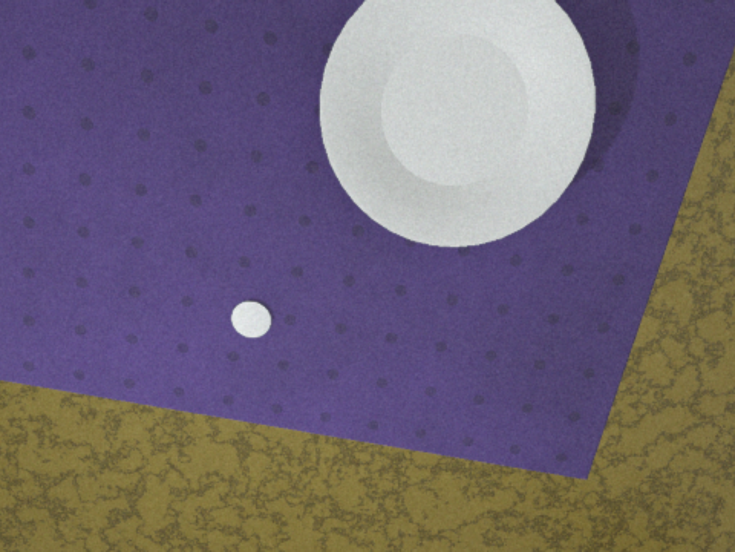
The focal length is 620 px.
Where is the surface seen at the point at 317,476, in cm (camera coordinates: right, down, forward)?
(-11.6, 47.0, 146.2)

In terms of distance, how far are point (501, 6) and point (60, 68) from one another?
25.4cm

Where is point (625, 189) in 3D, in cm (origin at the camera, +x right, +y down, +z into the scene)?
(15.8, -5.3, 37.0)

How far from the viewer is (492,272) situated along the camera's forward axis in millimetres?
392

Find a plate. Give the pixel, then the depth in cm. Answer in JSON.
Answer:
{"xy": [457, 114], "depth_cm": 35.8}

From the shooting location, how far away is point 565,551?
1.494 meters

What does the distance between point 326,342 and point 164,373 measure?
0.114 m

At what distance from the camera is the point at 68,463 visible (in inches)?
58.56

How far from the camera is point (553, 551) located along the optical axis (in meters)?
1.496

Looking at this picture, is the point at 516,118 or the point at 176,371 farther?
the point at 176,371

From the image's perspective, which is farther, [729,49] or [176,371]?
[176,371]

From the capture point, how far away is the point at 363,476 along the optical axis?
1.455 meters

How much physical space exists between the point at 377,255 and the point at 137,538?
1.446 meters

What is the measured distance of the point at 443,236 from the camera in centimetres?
36.6

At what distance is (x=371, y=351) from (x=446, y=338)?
0.167 feet

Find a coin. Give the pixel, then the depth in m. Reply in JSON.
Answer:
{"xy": [251, 318], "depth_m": 0.409}

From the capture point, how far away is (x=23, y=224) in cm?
40.0

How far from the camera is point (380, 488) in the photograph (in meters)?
1.464
